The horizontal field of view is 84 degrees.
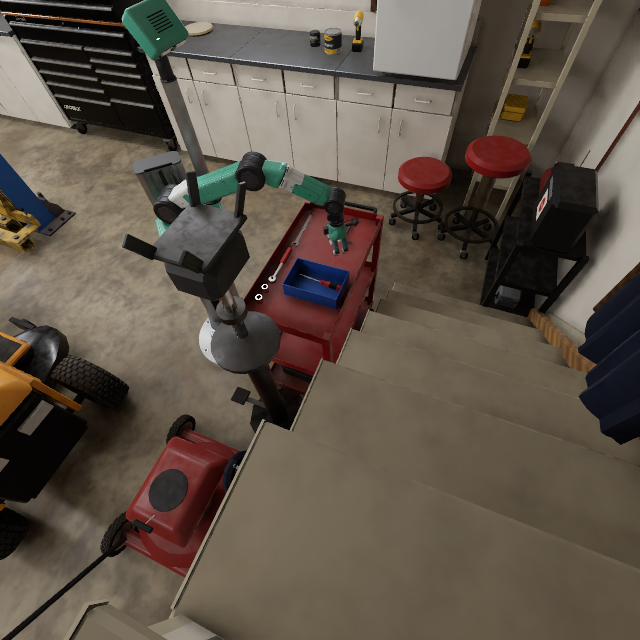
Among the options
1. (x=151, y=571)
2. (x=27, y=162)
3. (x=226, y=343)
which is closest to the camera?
(x=226, y=343)

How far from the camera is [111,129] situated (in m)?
3.91

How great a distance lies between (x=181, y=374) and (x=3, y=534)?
3.376 feet

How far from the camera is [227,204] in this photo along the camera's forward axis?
309.1 cm

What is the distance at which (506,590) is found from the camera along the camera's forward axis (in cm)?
43.0

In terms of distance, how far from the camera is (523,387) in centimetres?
99.0

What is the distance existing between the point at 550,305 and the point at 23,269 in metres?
3.70

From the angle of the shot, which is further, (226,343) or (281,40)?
(281,40)

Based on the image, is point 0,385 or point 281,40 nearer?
point 0,385

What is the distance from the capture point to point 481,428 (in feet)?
2.42

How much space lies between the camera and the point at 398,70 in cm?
218.6

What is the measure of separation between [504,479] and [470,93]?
117.19 inches

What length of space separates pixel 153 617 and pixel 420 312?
1798 mm

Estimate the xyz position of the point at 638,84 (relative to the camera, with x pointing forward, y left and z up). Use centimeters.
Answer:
(175.1, -157.6, 116.5)

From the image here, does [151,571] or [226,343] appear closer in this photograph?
[226,343]

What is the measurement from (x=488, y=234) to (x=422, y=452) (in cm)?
247.2

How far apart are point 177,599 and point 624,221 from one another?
1943 mm

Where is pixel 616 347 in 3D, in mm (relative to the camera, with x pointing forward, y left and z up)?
(701, -587, -54)

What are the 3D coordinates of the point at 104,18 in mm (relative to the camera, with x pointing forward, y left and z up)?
(2707, 1649, 2307)

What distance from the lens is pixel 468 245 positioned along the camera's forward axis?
267.7cm

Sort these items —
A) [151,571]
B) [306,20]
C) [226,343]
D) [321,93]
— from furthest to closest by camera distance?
[306,20], [321,93], [151,571], [226,343]

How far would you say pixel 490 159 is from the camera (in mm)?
2068

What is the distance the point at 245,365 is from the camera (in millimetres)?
1151
